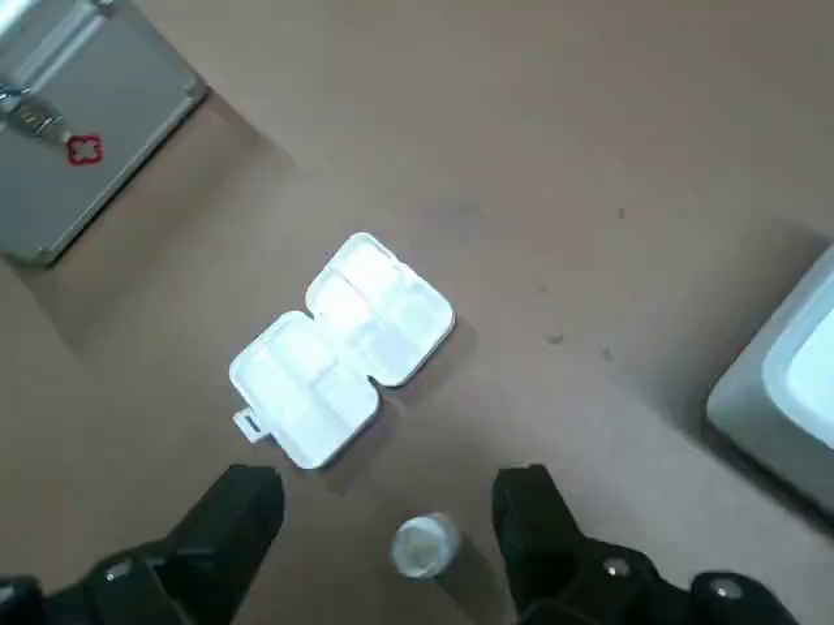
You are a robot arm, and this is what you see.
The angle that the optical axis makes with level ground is 66°.
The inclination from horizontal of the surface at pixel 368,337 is 5°.
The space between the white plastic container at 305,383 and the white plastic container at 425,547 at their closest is 7.3 cm.
